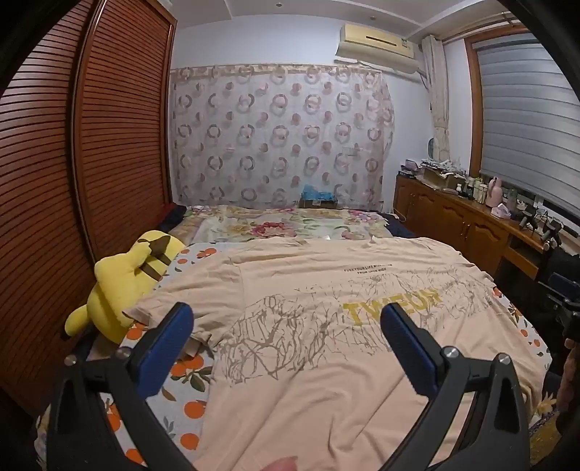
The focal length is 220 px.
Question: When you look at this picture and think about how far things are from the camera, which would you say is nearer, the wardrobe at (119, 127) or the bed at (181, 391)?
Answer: bed

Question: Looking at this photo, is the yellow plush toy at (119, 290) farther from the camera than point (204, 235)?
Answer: No

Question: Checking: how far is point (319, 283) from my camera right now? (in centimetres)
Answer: 33.6

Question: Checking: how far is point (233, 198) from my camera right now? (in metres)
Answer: 2.204

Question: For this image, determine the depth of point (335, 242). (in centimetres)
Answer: 46.9

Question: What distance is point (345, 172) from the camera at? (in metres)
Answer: 2.156

